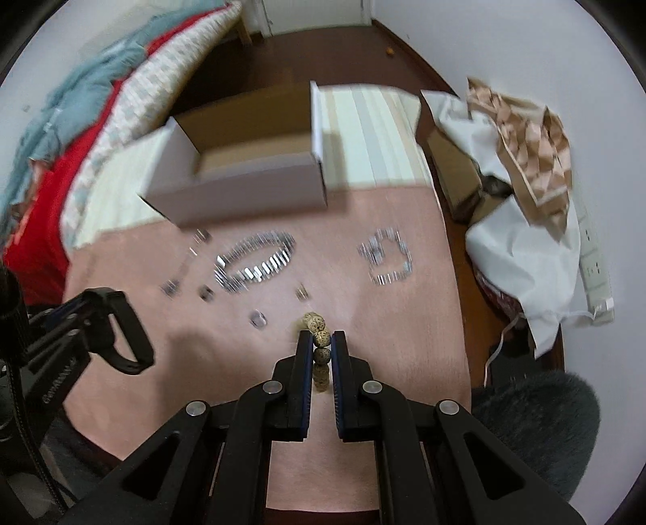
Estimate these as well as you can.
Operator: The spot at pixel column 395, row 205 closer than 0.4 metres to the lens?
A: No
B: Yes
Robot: B
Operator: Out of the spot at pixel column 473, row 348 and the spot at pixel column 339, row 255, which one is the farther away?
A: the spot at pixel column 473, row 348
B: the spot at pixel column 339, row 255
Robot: A
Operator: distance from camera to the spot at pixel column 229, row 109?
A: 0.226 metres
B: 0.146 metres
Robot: A
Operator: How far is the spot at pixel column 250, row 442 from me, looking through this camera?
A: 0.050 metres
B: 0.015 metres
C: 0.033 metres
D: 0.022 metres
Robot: A
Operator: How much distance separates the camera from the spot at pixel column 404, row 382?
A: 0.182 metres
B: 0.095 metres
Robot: A
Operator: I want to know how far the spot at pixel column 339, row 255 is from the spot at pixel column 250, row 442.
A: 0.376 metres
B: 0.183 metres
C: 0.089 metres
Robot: B
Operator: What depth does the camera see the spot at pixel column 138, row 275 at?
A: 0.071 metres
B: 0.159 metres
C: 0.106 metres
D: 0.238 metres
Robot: D
